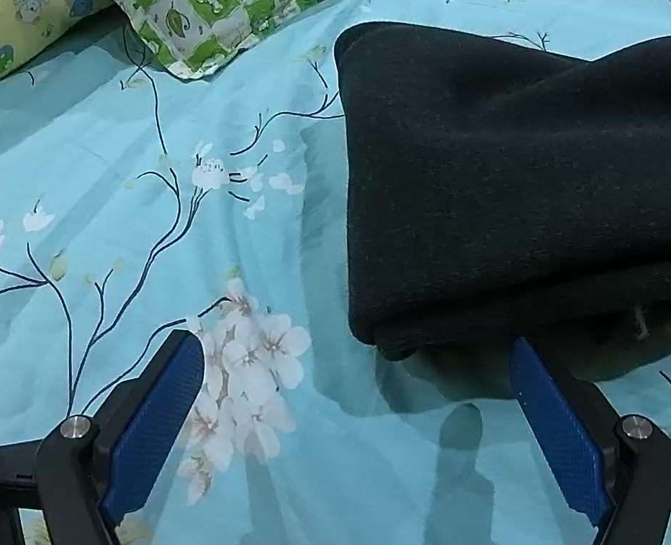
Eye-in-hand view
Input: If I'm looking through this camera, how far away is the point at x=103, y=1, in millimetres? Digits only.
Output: 360
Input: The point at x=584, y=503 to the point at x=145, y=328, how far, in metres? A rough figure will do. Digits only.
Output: 0.18
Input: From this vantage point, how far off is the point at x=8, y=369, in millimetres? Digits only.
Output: 179
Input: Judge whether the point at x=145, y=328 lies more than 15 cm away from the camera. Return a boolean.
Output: true
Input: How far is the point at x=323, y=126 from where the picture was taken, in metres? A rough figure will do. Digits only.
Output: 0.27
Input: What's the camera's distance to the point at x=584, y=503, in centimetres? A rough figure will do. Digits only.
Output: 7
